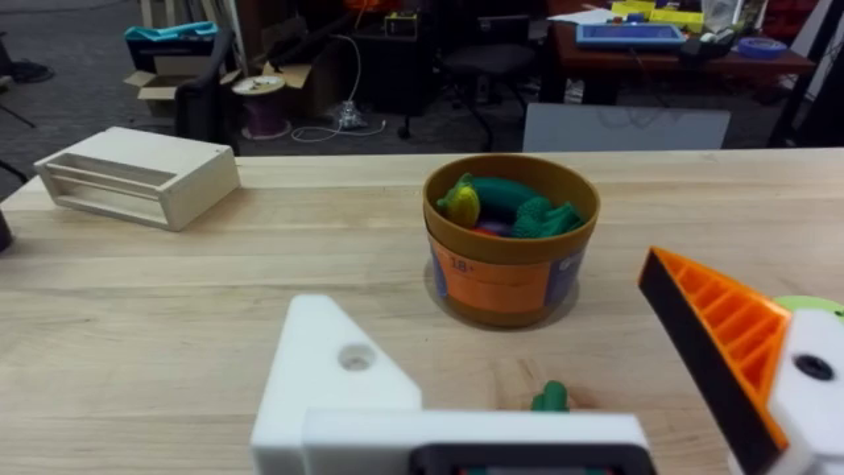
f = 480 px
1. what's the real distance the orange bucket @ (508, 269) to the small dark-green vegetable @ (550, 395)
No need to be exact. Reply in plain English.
The actual distance between the orange bucket and the small dark-green vegetable is close to 90 millimeters.
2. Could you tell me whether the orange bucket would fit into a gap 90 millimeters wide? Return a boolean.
false
